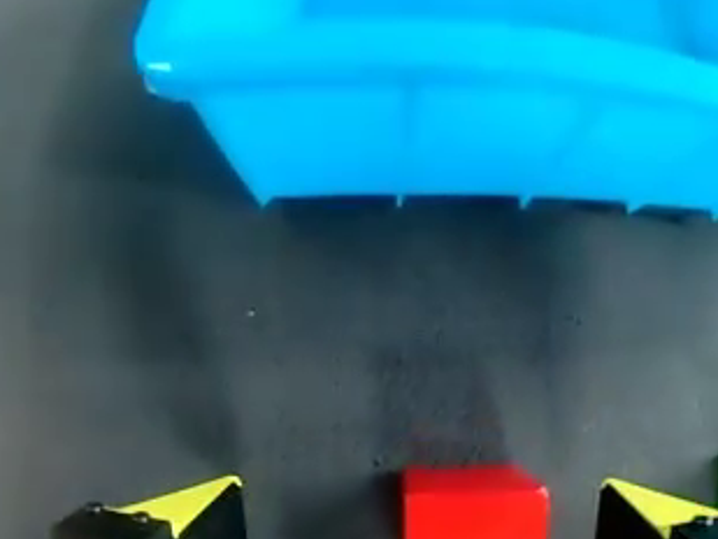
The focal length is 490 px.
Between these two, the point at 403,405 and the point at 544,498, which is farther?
the point at 403,405

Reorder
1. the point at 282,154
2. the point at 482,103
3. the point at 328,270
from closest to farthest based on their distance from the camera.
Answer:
the point at 482,103, the point at 282,154, the point at 328,270

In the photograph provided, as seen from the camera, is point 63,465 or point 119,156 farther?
point 119,156

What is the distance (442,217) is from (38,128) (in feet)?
0.481

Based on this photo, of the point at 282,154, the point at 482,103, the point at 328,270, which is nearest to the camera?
the point at 482,103

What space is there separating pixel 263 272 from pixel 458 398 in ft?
0.198

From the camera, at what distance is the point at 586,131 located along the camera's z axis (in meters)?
0.087

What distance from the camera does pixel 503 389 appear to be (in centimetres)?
11.9

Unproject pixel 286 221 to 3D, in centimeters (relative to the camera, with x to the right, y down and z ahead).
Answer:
(-2.0, -1.3, 13.2)

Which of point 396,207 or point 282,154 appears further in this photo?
point 396,207

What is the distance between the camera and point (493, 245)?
5.05 inches

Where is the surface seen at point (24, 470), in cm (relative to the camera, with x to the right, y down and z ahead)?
(-10.6, 5.8, 11.5)

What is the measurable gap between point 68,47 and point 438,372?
0.185m

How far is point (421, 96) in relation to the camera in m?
0.079

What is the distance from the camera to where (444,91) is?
0.077 m

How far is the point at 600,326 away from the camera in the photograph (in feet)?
0.399

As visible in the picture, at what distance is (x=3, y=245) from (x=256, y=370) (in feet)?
0.333

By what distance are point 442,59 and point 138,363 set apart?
109 mm

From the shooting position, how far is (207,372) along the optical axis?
0.403 ft

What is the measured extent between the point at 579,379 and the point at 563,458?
2.2 centimetres

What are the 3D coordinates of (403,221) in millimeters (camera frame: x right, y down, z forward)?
(12, -13, 131)

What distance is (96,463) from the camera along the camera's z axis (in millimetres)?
116

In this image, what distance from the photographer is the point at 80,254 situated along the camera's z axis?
0.132 metres
